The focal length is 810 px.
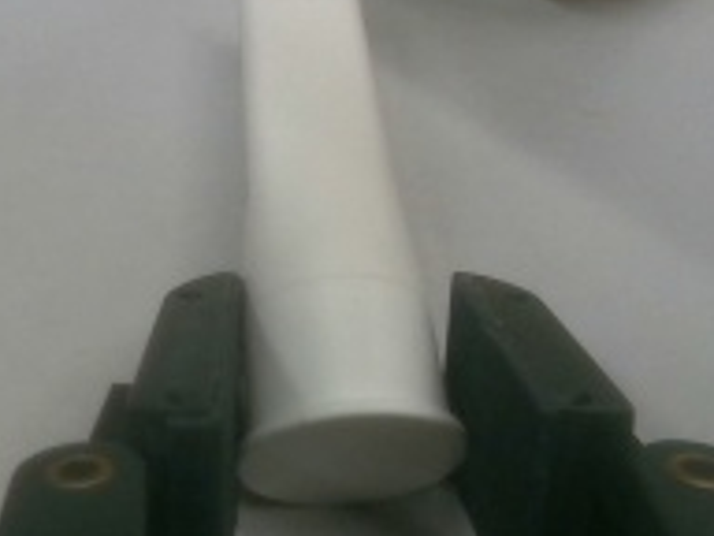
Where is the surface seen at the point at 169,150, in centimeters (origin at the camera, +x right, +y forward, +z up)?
(-3.2, 13.4, 2.0)

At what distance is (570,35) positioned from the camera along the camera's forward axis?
156mm

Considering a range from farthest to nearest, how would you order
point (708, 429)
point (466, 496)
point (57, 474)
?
point (708, 429) → point (466, 496) → point (57, 474)

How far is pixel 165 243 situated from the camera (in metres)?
0.124

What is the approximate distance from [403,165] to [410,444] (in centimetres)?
6.6

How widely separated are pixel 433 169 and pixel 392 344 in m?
0.063

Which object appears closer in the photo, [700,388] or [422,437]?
[422,437]

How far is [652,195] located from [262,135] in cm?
7.2

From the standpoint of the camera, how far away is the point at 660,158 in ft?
0.462

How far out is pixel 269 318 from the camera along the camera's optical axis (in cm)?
8.1

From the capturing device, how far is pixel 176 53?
0.147 metres

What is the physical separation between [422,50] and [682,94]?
0.046 metres

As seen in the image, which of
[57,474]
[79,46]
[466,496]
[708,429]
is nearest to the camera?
[57,474]

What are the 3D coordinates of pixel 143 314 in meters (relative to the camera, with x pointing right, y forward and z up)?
(-0.032, 0.117, -0.007)

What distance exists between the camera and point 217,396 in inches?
2.67

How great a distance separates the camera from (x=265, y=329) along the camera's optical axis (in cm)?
8.1

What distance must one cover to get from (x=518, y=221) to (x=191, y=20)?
7.2 cm

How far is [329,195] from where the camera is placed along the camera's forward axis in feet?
0.292

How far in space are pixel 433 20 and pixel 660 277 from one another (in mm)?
64

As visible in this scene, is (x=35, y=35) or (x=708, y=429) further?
(x=35, y=35)

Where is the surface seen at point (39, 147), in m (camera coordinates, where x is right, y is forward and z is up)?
(-0.054, 0.132, 0.020)

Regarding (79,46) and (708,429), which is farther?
(79,46)

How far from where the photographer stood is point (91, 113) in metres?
0.137
